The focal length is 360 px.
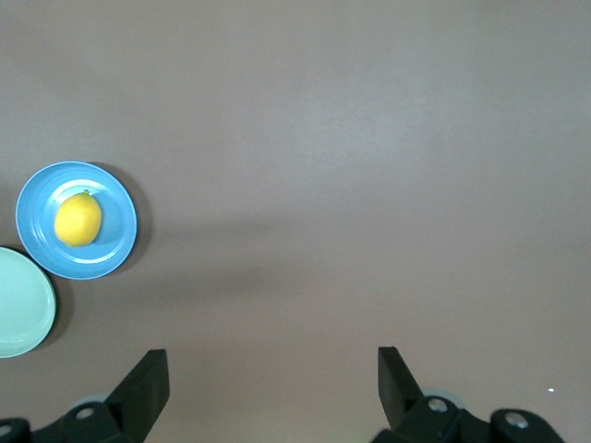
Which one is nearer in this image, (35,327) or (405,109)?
(405,109)

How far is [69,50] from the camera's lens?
0.568 m

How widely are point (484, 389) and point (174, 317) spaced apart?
58.0cm

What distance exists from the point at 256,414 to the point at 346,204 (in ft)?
1.390

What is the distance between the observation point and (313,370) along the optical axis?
64.8 centimetres

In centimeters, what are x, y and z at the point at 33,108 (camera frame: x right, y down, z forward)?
(-43.3, -18.8, 58.1)

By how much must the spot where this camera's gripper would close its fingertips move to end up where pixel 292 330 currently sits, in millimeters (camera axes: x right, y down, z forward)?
(1, 133, 473)

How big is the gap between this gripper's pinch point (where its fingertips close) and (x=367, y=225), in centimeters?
46.7

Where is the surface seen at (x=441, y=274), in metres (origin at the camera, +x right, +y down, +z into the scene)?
(0.251, 0.090, 0.622)

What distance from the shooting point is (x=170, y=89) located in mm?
577

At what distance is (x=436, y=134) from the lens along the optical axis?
58.7cm

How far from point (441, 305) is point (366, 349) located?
0.512 ft

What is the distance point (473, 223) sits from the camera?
60.9 cm

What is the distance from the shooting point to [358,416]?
26.04 inches

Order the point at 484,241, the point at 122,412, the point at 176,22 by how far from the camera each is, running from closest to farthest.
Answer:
the point at 122,412 < the point at 176,22 < the point at 484,241

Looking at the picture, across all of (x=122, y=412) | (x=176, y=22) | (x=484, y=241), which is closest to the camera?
(x=122, y=412)

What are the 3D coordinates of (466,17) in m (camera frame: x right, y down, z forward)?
(0.268, -0.327, 0.561)

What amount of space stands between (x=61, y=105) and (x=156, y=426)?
23.37 inches

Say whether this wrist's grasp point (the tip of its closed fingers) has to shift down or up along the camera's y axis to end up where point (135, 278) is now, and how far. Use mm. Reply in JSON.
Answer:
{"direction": "down", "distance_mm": 37}

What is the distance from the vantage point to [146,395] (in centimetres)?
12.7

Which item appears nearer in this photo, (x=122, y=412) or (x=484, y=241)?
(x=122, y=412)

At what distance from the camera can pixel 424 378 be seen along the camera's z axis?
2.134ft

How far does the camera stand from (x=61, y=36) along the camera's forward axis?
0.564 meters

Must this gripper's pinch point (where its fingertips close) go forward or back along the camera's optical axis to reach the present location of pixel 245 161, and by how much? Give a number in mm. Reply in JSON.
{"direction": "forward", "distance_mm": 430}

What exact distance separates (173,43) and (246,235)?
331mm

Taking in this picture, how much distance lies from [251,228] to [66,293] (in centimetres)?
35.0

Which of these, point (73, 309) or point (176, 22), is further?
point (73, 309)
